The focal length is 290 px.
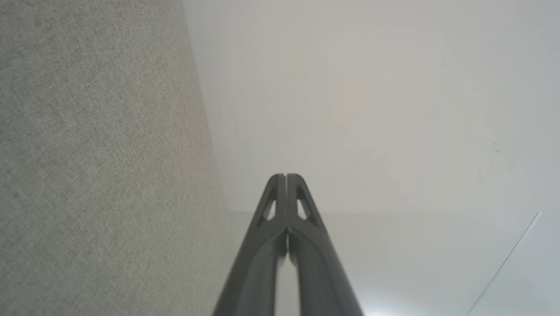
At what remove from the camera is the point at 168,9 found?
298 mm

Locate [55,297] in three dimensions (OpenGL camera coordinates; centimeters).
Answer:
(-12.6, -7.8, -16.5)

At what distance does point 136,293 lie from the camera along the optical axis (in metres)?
0.24

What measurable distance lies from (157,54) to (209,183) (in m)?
0.21

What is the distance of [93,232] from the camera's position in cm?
19.0

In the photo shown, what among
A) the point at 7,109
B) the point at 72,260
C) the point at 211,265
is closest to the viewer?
the point at 7,109

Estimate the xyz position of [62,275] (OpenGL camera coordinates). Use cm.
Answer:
(-12.5, -6.7, -16.9)

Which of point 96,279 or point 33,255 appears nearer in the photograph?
point 33,255

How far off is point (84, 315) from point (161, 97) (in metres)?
0.18

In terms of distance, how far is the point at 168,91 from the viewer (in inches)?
11.31

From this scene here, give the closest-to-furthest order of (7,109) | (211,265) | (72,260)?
(7,109), (72,260), (211,265)

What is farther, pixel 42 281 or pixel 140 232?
pixel 140 232

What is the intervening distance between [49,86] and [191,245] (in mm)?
247

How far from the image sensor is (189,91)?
0.35 metres

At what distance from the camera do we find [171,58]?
0.984 ft

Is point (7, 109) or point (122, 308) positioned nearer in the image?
point (7, 109)

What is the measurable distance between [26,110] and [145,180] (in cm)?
11.6

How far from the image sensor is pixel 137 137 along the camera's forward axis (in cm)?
23.3

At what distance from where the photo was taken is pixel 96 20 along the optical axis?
0.18 metres

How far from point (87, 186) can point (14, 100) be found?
0.07 m

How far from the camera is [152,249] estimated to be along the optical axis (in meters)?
0.26

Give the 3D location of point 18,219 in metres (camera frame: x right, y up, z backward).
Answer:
(-0.127, -0.030, -0.140)

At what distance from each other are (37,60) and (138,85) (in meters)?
0.09
